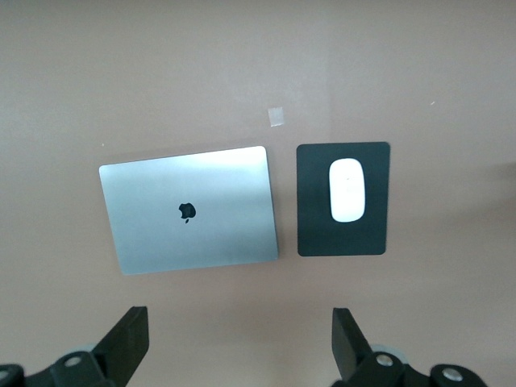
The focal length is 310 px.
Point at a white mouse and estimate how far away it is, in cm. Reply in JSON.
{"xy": [347, 172], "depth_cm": 55.1}
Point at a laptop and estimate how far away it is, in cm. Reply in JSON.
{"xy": [189, 211], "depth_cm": 56.6}
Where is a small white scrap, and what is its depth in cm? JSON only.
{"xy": [276, 118], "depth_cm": 53.9}
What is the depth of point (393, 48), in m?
0.510
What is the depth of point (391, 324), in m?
0.606
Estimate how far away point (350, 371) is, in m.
0.119
